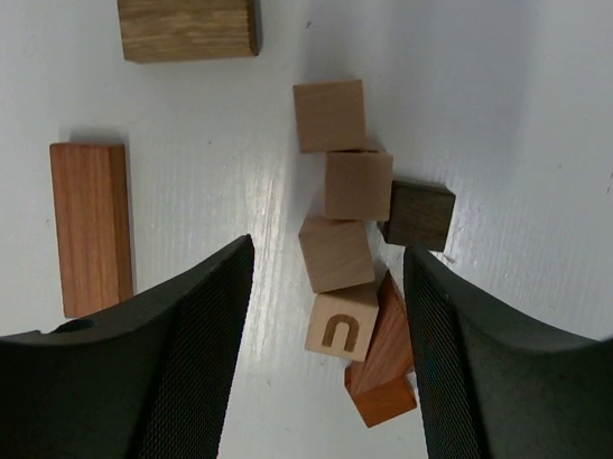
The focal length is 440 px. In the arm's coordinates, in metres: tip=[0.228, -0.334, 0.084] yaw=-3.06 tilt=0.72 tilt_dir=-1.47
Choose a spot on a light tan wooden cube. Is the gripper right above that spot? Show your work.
Light tan wooden cube: at (334, 245)
Going straight down, the gripper lands at: (333, 216)
Offset right in the picture ≈ 0.000 m
Offset up in the picture ≈ -0.013 m
Picture right, in the arm's axes = (cos(yaw), sin(yaw)) = (cos(-3.06), sin(-3.06)) = (-0.997, -0.082)
Picture up, in the arm's axes = (-sin(yaw), cos(yaw)) = (0.082, -0.997)
Move = offset right * picture right + offset up * picture up = 0.000 * (-0.997, -0.082) + (-0.013) * (0.082, -0.997) = (-0.001, 0.013) m
Goal = tip + move = (0.228, -0.334) + (-0.001, 0.013) = (0.227, -0.321) m
Length of the move = sqrt((-0.001)^2 + 0.013^2) = 0.013 m
Lined up (within 0.02 m)? 0.013 < 0.02, so yes
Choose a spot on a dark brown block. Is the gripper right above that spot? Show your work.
Dark brown block: at (420, 207)
Going straight down, the gripper lands at: (333, 216)
Offset right in the picture ≈ 0.040 m
Offset up in the picture ≈ 0.002 m
Picture right, in the arm's axes = (cos(yaw), sin(yaw)) = (cos(-3.06), sin(-3.06)) = (-0.997, -0.082)
Picture up, in the arm's axes = (-sin(yaw), cos(yaw)) = (0.082, -0.997)
Move = offset right * picture right + offset up * picture up = 0.040 * (-0.997, -0.082) + 0.002 * (0.082, -0.997) = (-0.040, -0.005) m
Goal = tip + move = (0.228, -0.334) + (-0.040, -0.005) = (0.188, -0.339) m
Length of the move = sqrt((-0.040)^2 + (-0.005)^2) = 0.040 m
Lined up (within 0.02 m)? 0.040 >= 0.02, so no
